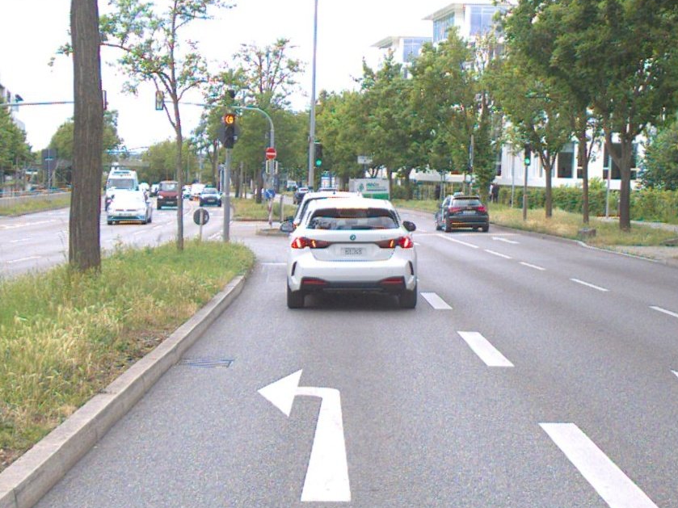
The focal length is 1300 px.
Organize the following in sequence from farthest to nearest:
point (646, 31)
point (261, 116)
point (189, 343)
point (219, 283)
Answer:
1. point (261, 116)
2. point (646, 31)
3. point (219, 283)
4. point (189, 343)

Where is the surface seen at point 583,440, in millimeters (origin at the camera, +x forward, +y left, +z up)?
(8243, -1542, -1126)

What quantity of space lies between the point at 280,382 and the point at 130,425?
2135mm

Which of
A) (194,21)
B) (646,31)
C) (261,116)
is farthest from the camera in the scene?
(261,116)

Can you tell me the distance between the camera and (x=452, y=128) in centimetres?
7661

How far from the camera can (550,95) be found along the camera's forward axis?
160 feet

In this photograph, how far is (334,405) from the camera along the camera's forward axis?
956 centimetres

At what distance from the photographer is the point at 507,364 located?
12.0 metres

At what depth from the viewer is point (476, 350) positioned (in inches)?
507

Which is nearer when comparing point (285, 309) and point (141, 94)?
point (285, 309)

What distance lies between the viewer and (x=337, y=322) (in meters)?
15.9

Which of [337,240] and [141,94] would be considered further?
[141,94]

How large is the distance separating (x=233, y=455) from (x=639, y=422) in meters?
2.81

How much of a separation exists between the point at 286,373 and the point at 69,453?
4.17 m

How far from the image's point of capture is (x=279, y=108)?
76.8 metres

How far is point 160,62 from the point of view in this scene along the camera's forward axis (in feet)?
87.9

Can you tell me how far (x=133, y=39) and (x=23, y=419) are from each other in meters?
20.0

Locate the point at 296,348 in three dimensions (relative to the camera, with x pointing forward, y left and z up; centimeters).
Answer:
(1320, 42, -90)

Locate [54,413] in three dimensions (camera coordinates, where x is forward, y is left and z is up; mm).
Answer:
(8227, 1769, -940)

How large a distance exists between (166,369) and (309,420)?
2.51 metres

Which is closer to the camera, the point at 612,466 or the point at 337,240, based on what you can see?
the point at 612,466

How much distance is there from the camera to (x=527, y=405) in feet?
31.4

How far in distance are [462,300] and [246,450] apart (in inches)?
448
